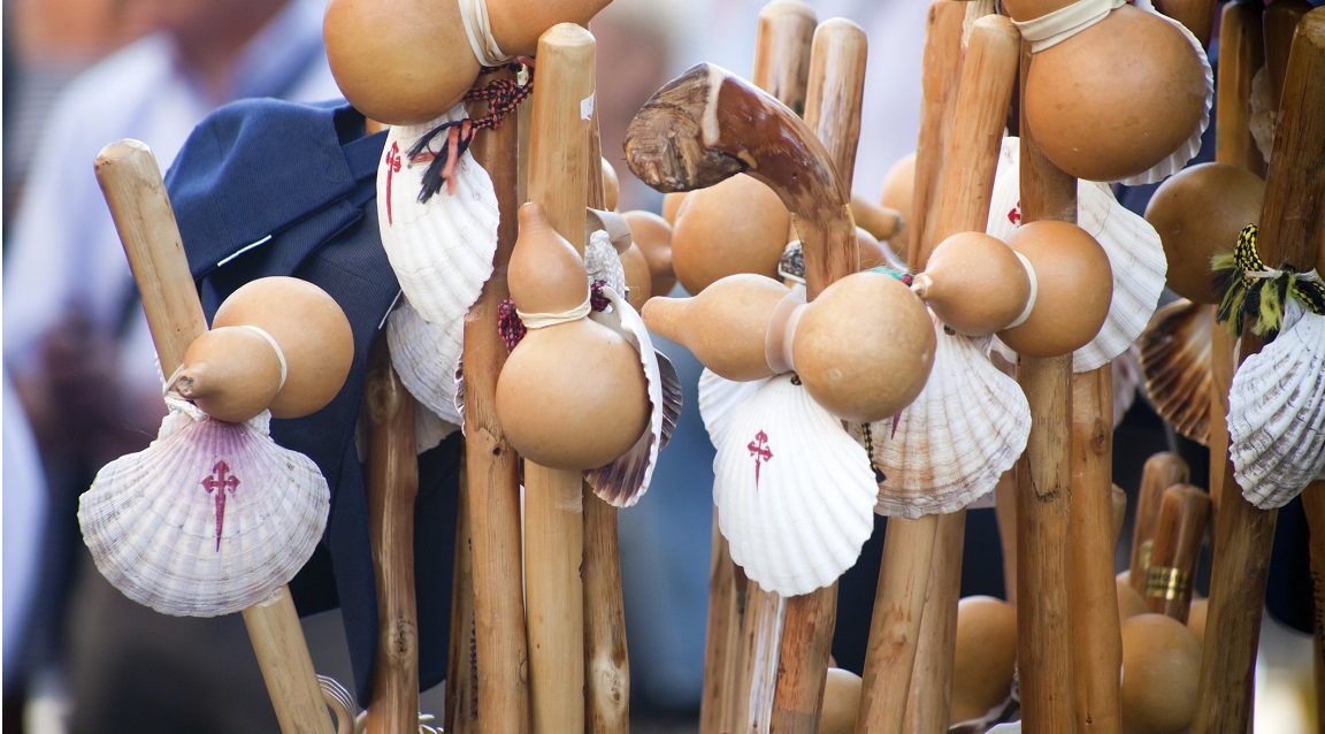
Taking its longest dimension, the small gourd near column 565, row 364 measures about 11.8 cm.
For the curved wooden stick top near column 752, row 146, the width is 5.5 cm.
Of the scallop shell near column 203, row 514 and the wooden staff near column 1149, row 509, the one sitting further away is the wooden staff.
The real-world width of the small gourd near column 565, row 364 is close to 6.1 cm.
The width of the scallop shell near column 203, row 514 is 11.5 cm.
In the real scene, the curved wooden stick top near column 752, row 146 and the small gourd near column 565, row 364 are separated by 13.2 cm, point to point.
